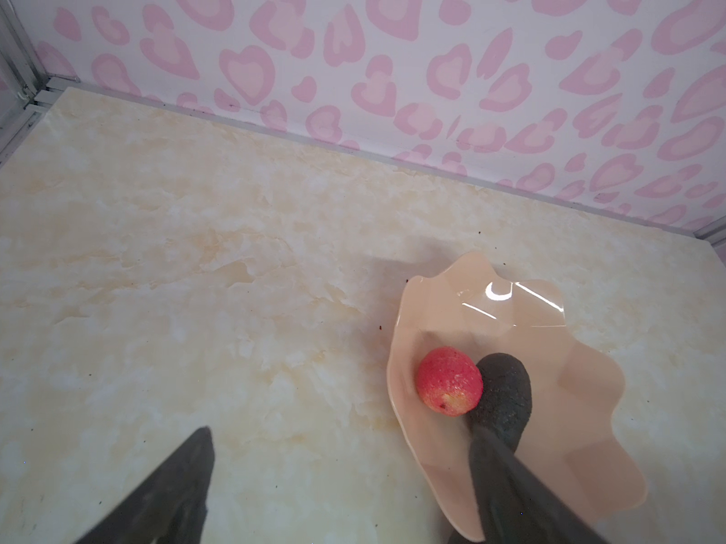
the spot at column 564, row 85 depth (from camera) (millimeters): 431
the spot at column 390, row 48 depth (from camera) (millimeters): 388
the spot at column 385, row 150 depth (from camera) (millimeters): 506
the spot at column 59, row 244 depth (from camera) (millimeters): 282
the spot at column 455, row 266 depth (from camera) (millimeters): 340
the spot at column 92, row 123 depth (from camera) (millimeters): 357
